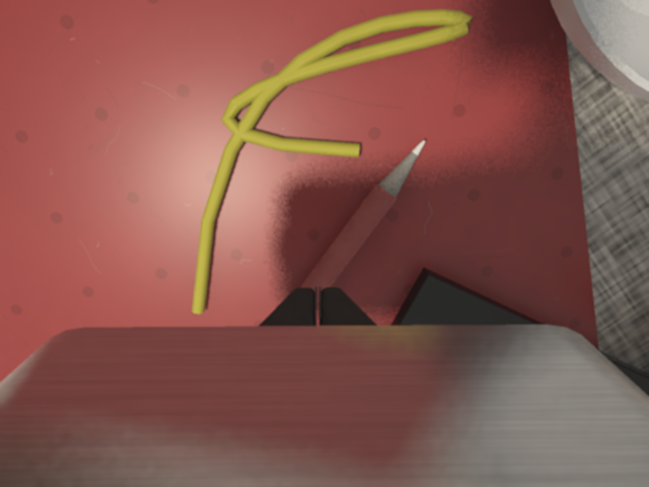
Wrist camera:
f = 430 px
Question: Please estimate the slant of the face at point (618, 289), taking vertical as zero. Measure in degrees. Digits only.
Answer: 90

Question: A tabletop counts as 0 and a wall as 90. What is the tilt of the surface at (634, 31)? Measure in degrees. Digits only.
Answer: 27

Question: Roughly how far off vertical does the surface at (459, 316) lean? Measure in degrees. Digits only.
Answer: 90

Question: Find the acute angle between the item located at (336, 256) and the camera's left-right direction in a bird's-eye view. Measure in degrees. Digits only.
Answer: 55

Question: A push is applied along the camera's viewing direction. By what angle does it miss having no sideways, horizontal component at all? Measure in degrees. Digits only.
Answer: 15

